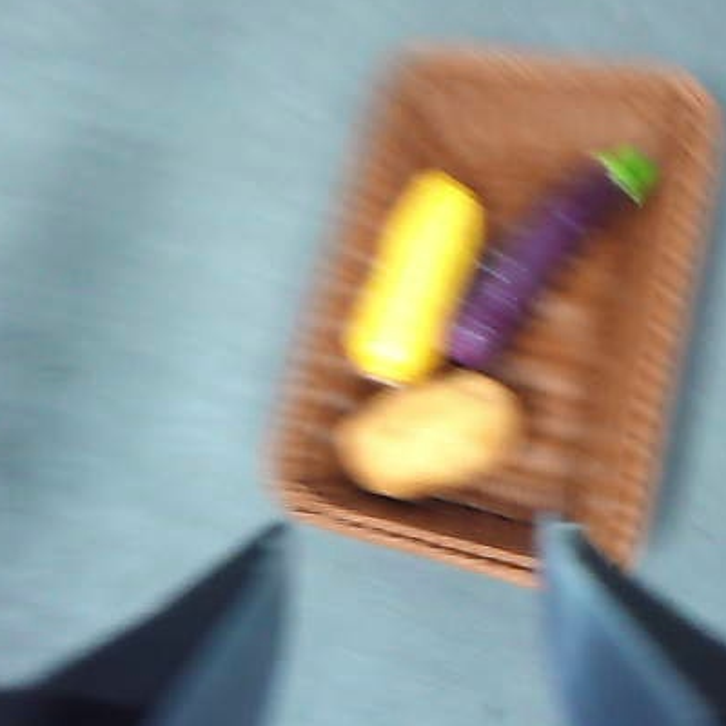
Looking at this photo, what's the depth of the yellow vegetable at (x=434, y=231) in meters? Tell me briefly.
=> That's 0.475 meters.
Which has the larger distance to the camera, the basket or the tan potato? Tell me briefly.
=> Looks like the basket.
What depth would a depth sensor at the camera report for the eggplant at (x=619, y=176) in meters? Tell me briefly.
=> It's about 0.481 meters away.
What would a ruler say the yellow vegetable at (x=434, y=231) is, lengthwise in meters? Tell me briefly.
=> Probably 0.129 meters.
